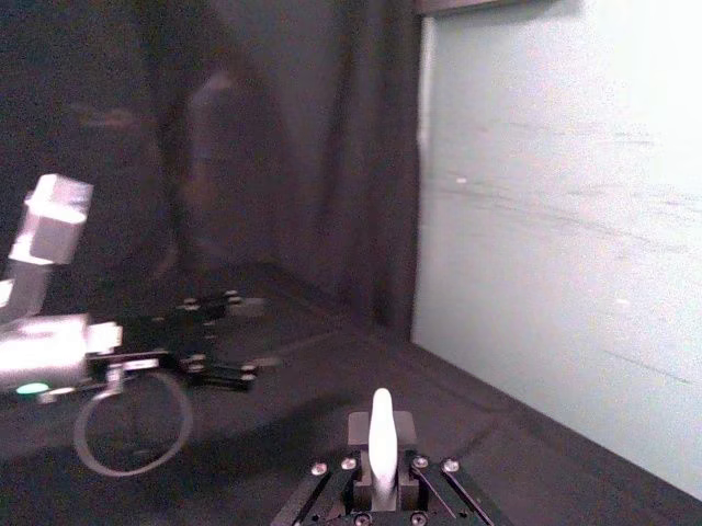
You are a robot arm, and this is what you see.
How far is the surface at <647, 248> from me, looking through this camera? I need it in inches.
About 24.6 inches.
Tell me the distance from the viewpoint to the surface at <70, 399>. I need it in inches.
Approximately 18.6 inches.
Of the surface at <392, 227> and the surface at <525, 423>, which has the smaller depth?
The surface at <525, 423> is nearer.
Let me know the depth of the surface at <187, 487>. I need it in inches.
That's 14.6 inches.
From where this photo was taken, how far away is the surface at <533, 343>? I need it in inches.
Around 31.5 inches.
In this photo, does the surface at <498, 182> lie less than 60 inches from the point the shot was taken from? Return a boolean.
True
